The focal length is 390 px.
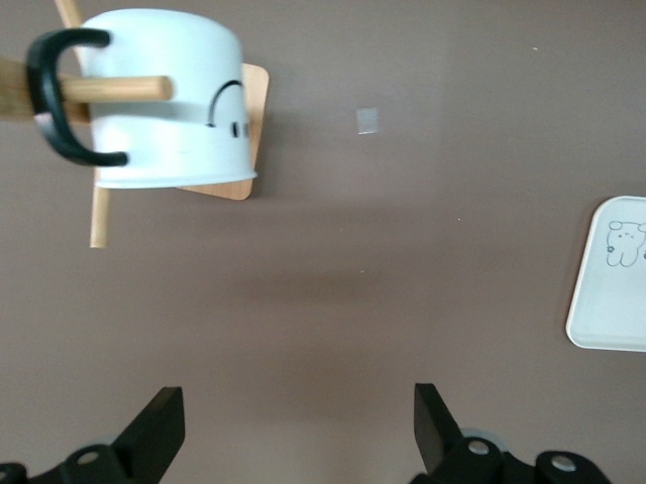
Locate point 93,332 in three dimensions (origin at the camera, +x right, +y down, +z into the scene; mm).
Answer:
(-324, 120, 541)

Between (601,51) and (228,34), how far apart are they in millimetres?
469

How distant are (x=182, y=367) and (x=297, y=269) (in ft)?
0.73

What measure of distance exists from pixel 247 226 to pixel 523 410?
19.35 inches

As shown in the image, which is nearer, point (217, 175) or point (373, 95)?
point (217, 175)

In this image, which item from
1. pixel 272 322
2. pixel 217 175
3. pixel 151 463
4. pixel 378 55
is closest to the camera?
pixel 151 463

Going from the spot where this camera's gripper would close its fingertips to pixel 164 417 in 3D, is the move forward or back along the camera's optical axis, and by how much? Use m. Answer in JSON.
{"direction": "back", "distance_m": 0.032}

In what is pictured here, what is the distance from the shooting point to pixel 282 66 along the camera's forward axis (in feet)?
1.51

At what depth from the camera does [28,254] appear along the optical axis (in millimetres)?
512

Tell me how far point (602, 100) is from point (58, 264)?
728 millimetres

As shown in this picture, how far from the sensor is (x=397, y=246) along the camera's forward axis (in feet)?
1.70

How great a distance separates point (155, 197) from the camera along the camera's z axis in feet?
1.63

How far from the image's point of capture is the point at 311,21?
450 mm

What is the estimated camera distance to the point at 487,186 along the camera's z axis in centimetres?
50.2

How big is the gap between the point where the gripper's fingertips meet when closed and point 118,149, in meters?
0.15

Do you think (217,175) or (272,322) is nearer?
(217,175)

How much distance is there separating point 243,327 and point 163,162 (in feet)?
1.22

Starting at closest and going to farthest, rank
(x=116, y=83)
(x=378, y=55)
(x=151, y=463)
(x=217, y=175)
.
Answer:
(x=151, y=463), (x=116, y=83), (x=217, y=175), (x=378, y=55)

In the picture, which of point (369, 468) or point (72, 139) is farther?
point (369, 468)

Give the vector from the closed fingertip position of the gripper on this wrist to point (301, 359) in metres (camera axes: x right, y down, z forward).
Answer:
(-0.025, 0.099, 0.393)

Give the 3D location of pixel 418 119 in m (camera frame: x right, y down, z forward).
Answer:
(0.113, -0.156, 0.480)

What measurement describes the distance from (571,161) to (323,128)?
1.050 feet

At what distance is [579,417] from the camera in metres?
0.59

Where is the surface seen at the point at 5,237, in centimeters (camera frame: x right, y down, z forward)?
(-41.9, -1.2, 50.6)

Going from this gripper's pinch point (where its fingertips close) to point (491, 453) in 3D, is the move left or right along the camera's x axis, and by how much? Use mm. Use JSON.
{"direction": "right", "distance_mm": 53}

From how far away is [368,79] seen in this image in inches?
18.40

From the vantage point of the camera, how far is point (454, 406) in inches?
22.89
